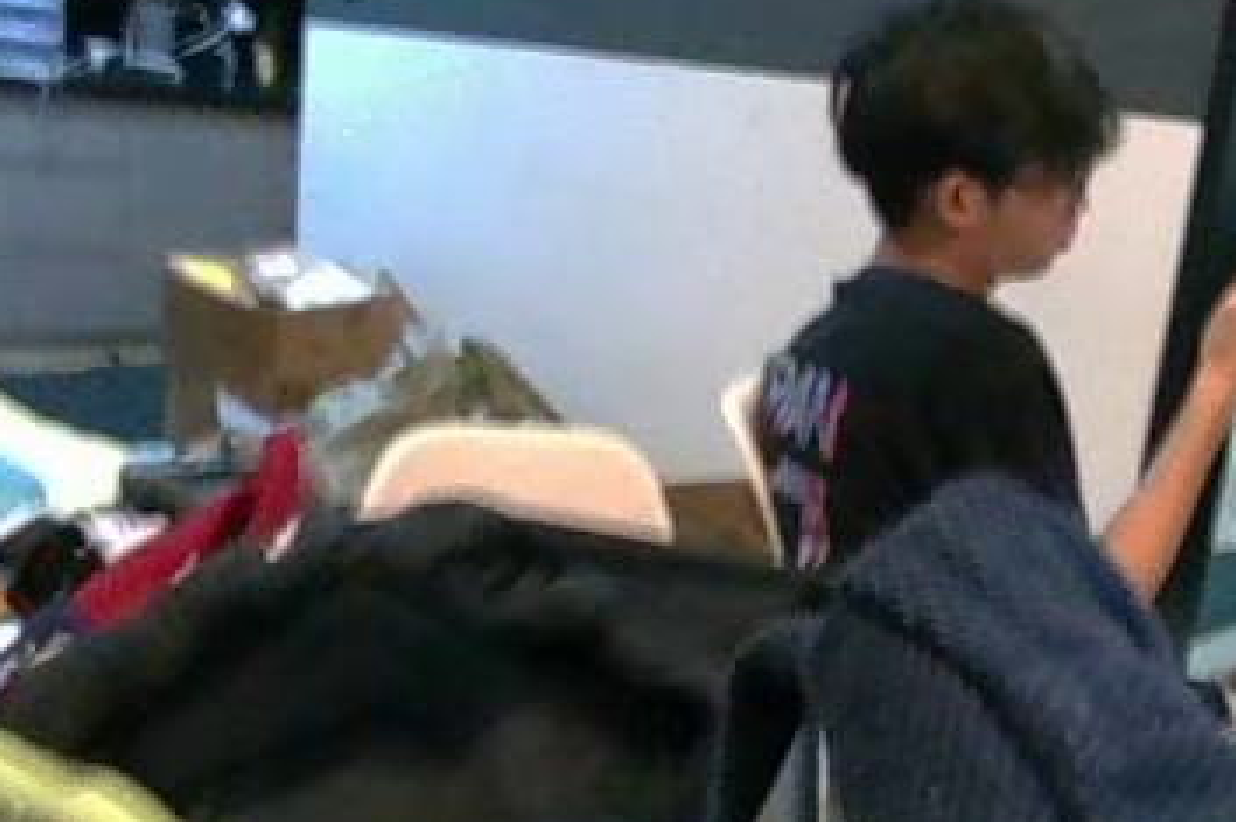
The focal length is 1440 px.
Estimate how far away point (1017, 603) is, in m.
0.086
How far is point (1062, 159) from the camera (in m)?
1.229
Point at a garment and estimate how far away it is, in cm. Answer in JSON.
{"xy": [908, 390], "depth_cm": 114.3}
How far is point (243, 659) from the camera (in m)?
0.507
